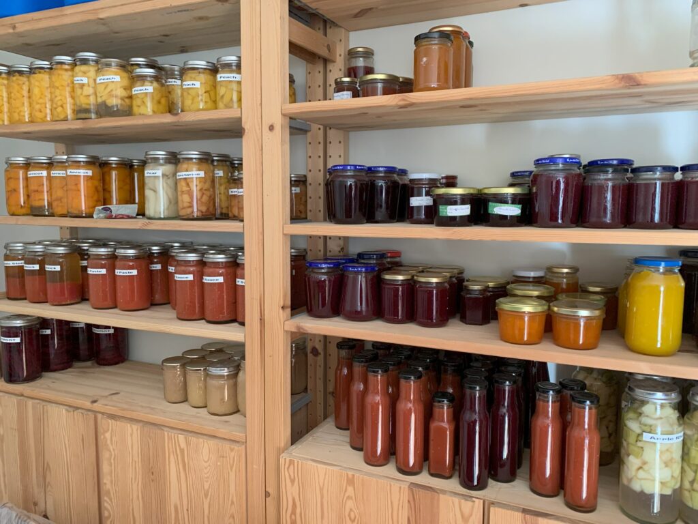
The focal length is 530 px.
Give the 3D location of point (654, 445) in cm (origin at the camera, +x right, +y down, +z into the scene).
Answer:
(65, 39, 113)

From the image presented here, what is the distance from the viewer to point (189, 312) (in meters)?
1.70

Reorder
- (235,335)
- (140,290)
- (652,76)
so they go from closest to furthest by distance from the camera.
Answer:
(652,76) → (235,335) → (140,290)

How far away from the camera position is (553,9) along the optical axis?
1.49 meters

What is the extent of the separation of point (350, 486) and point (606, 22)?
140cm

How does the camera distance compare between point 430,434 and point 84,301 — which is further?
point 84,301

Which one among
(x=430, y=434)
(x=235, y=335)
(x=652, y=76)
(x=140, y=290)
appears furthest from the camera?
(x=140, y=290)

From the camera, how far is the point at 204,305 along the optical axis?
1678 mm

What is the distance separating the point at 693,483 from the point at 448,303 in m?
0.65

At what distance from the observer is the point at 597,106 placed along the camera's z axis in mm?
1303

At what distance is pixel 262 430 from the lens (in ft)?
5.05

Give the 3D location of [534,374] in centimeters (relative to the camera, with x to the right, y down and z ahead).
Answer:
(51, 31, 146)

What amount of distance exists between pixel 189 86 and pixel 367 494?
50.1 inches

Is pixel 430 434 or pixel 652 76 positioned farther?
pixel 430 434

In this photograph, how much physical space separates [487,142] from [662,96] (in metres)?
0.51

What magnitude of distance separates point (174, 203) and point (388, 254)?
0.72 meters

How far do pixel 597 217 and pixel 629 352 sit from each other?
1.01 feet

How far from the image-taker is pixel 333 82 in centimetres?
176

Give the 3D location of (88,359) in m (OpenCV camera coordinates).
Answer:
(-1.10, 0.41, 2.25)

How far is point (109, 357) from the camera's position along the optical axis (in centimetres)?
221

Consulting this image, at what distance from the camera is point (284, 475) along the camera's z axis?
1.46 m

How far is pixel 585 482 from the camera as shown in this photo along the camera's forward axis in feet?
3.84

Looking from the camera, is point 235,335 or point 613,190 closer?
point 613,190
